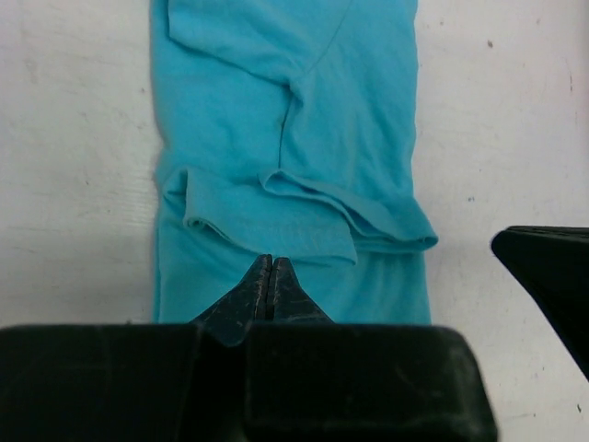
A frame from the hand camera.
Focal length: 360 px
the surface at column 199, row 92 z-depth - 212 millimeters
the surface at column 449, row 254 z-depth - 289 millimeters
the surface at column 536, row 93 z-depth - 335 millimeters
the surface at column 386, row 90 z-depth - 250 millimeters
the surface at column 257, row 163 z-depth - 223 millimeters
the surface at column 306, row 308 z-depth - 90 millimeters
